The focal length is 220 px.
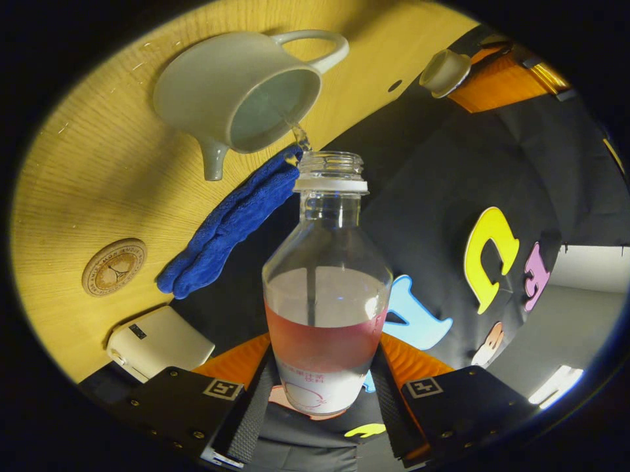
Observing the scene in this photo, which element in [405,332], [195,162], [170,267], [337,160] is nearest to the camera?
[337,160]

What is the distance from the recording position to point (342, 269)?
72 millimetres

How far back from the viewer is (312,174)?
0.074 m

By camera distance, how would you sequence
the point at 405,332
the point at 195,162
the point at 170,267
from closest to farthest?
the point at 195,162 → the point at 170,267 → the point at 405,332

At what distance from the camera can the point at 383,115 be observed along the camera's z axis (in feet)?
1.543

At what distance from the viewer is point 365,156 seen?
0.466 m

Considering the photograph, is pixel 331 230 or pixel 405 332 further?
pixel 405 332

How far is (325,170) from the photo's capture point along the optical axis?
72 millimetres

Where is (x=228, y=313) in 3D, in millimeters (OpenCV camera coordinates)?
(-202, 201, 418)

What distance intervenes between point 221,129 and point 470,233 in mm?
633

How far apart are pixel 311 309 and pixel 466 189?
0.645 metres

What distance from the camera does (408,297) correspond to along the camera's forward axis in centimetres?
45.4

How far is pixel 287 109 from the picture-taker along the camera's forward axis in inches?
3.92

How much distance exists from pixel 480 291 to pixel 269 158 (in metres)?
0.707

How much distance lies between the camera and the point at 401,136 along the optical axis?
0.481 metres

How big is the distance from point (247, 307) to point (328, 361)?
1.318 feet

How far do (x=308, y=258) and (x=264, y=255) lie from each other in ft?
1.225

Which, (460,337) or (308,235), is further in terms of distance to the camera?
(460,337)

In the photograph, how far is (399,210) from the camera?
46.1 centimetres

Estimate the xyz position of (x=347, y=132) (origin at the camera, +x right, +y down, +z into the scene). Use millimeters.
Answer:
(81, -301, 466)

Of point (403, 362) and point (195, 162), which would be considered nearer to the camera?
point (403, 362)

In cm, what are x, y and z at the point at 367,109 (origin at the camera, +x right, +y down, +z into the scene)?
(12.4, -35.0, 40.5)

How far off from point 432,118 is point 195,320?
88.6 cm
